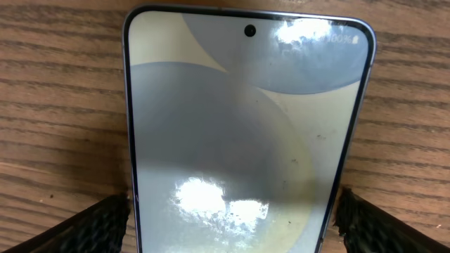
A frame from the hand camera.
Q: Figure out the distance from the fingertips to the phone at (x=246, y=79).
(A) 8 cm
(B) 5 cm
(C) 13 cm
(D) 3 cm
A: (B) 5 cm
